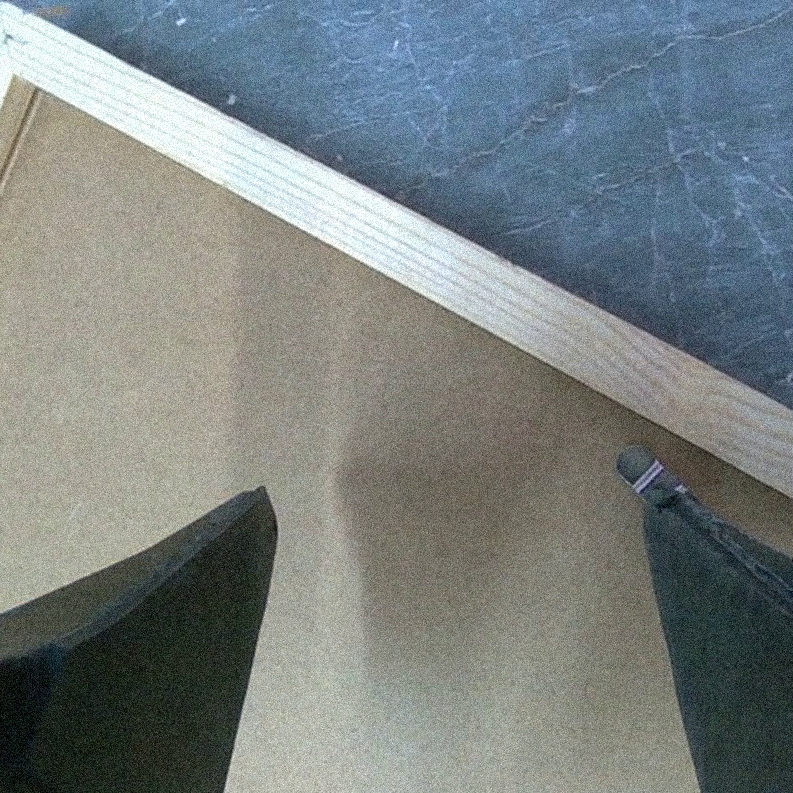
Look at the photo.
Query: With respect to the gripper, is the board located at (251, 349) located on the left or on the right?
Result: Left
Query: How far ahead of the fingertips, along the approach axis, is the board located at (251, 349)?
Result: 48 mm
